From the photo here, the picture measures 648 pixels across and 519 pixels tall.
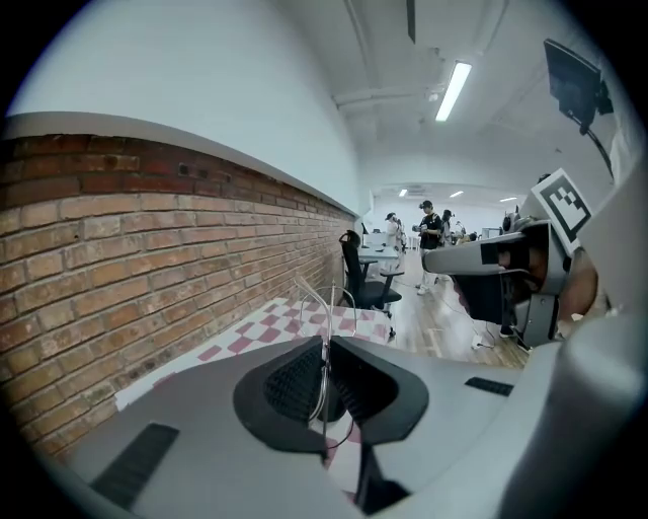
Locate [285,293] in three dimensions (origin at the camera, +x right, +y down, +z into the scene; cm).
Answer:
(-25.1, 21.0, 95.7)

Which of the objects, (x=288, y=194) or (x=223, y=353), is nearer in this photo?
(x=223, y=353)

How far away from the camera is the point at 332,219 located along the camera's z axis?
183.8 cm

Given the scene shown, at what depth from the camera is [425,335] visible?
140.4 centimetres

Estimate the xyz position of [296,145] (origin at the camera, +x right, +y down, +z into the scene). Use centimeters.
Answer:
(-15.9, -66.3, 74.7)

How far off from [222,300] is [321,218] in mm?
1201

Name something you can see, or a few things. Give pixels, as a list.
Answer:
- glasses (322, 304)

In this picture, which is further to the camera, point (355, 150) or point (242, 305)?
point (355, 150)

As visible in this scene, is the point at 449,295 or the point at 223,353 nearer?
the point at 223,353

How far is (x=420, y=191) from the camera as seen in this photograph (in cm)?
497.9

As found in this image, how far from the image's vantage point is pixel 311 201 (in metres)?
1.28

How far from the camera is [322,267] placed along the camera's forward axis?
155.2 centimetres

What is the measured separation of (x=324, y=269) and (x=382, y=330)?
3.647ft

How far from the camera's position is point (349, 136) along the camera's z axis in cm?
214.9

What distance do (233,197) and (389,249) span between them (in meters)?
2.43

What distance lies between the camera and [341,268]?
7.470 feet

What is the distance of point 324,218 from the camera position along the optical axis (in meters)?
1.58

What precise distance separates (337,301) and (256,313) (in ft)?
4.92
